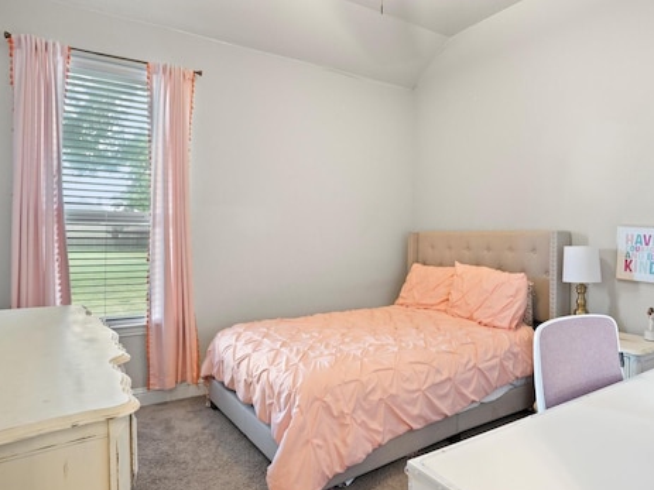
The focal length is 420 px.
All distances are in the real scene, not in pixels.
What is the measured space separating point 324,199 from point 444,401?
2.22 m

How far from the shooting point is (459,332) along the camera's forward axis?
2.72 metres

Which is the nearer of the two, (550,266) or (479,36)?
(550,266)

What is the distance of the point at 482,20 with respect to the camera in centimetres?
356

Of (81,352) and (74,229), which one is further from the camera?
(74,229)

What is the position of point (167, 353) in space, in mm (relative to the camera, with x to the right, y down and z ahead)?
(-1170, 805, 3179)

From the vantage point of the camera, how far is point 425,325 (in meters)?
2.98

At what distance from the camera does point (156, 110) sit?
3.19 metres

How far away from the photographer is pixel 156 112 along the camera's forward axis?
3.20 metres

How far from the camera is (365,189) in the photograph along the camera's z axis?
4162 mm

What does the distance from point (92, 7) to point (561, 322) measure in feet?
11.5

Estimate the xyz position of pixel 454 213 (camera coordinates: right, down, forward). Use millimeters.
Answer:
(1230, -299, 3929)

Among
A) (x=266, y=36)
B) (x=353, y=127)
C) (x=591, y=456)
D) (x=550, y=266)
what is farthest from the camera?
(x=353, y=127)

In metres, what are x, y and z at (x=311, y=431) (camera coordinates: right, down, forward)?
(-0.06, 0.84, 1.88)

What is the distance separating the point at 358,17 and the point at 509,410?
3255 mm

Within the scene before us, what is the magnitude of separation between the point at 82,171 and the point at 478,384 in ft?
9.79

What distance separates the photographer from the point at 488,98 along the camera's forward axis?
3.58 metres

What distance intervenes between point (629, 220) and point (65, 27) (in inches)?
157

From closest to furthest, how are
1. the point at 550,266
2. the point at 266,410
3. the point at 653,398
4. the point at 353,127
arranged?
the point at 653,398
the point at 266,410
the point at 550,266
the point at 353,127

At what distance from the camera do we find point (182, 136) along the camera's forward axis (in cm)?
322

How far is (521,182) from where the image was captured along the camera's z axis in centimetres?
329

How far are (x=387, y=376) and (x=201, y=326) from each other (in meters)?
1.83
